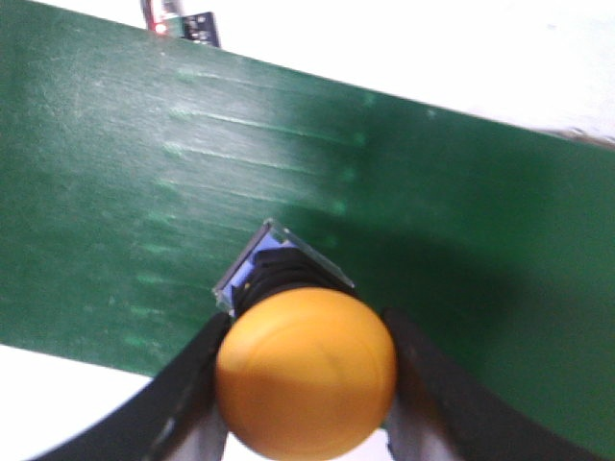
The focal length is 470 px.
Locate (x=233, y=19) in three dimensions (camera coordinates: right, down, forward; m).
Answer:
(-0.037, -0.104, 0.247)

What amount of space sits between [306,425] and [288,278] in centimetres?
3.8

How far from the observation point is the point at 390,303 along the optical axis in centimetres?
20.5

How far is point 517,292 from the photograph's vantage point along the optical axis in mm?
203

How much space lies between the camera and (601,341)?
208mm

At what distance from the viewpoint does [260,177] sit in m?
0.193

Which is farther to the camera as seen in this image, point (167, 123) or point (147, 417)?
point (167, 123)

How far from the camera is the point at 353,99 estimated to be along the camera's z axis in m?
0.186

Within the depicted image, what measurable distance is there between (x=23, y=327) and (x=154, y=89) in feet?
0.391

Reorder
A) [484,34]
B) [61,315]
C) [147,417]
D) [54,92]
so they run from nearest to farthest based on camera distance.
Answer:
[147,417] < [54,92] < [61,315] < [484,34]

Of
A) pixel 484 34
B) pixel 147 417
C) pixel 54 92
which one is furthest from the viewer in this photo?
pixel 484 34

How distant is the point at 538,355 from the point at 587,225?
0.061m

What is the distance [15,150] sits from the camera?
0.629 ft

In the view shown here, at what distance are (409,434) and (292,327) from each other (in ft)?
0.097

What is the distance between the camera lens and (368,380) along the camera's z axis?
0.300 ft

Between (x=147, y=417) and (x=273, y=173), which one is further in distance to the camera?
(x=273, y=173)

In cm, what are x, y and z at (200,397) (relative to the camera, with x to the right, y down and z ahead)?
(-1.8, 3.1, 8.2)

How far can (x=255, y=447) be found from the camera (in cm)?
9.1

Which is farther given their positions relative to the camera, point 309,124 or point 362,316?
point 309,124

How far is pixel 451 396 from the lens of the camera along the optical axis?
0.077m

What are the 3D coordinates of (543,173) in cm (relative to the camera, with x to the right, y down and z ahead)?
(9.6, -1.9, 19.2)

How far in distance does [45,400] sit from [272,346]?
27.1 centimetres

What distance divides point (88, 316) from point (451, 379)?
6.81 inches
